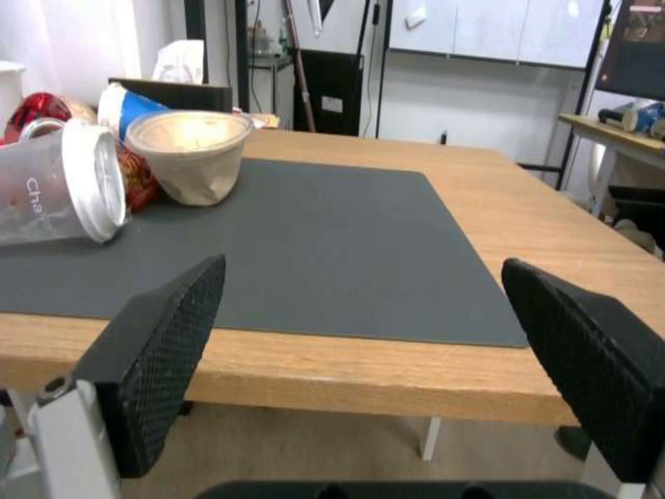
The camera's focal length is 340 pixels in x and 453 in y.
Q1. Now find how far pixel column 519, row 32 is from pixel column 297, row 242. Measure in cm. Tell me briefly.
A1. Estimated: 262.9 cm.

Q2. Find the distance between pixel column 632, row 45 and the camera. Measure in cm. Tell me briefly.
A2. Around 107.0 cm.

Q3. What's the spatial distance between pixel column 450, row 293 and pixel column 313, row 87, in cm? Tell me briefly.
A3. Around 266.1 cm.

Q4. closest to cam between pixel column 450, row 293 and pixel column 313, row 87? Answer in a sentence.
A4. Pixel column 450, row 293 is nearer.

